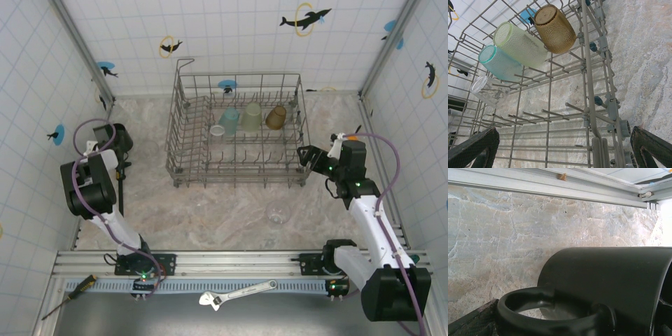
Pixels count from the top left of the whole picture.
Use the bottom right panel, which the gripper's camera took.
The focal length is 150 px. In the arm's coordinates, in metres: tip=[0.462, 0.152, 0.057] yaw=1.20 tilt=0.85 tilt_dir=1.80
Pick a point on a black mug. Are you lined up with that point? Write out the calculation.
Black mug: at (613, 276)
Going straight down, the gripper lands at: (575, 306)
Offset right in the image ≈ 0.007 m
Offset up in the image ≈ 0.021 m
Image right, in the arm's axes = (cos(yaw), sin(yaw)) = (cos(1.20), sin(1.20)) = (0.362, 0.932)
Image up, in the arm's axes = (-sin(yaw), cos(yaw)) = (-0.932, 0.362)
Move = offset right · image right + offset up · image up = 0.007 · (0.362, 0.932) + 0.021 · (-0.932, 0.362) = (-0.017, 0.014) m
Goal = tip + move = (0.462, 0.152) + (-0.017, 0.014) = (0.445, 0.166) m
Distance to move = √((-0.017)² + 0.014²) = 0.022 m
Lined up (within 0.02 m)? 0.022 ≥ 0.02, so no
